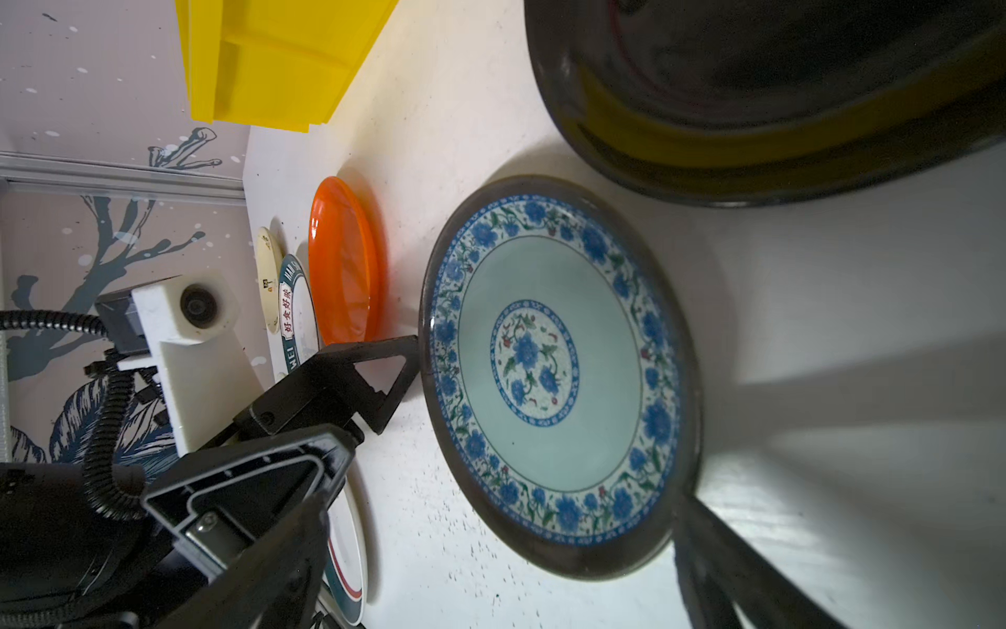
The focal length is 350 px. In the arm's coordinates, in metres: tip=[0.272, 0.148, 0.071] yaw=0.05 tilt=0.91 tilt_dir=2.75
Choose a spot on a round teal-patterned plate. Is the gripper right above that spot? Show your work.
Round teal-patterned plate: pixel (560, 370)
Where the gripper would land: (618, 444)
Offset right in the image ≈ -0.028 m
Offset up in the image ≈ 0.020 m
Image right, in the arm's axes = (cos(yaw), sin(yaw)) = (cos(0.05), sin(0.05)) = (0.999, 0.050)
Image up, in the arm's axes = (-sin(yaw), cos(yaw)) = (-0.050, 0.999)
Move = offset right * image right + offset up * image up = -0.028 * (0.999, 0.050) + 0.020 * (-0.050, 0.999) = (-0.029, 0.019) m
Target = tip + move = (0.272, 0.148) + (-0.029, 0.019) = (0.243, 0.167) m
Length of the move = sqrt((-0.029)^2 + 0.019^2) = 0.035 m
Lined up (within 0.02 m)? 0.035 >= 0.02, so no
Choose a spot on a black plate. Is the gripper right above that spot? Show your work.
Black plate: pixel (602, 560)
Where the gripper would land: (618, 444)
Offset right in the image ≈ 0.001 m
Offset up in the image ≈ -0.038 m
Image right, in the arm's axes = (cos(yaw), sin(yaw)) = (cos(0.05), sin(0.05)) = (0.999, 0.050)
Image up, in the arm's axes = (-sin(yaw), cos(yaw)) = (-0.050, 0.999)
Move = offset right * image right + offset up * image up = 0.001 * (0.999, 0.050) + (-0.038) * (-0.050, 0.999) = (0.003, -0.038) m
Target = tip + move = (0.272, 0.148) + (0.003, -0.038) = (0.275, 0.110) m
Length of the move = sqrt(0.003^2 + (-0.038)^2) = 0.038 m
Lined up (within 0.02 m)? 0.038 >= 0.02, so no
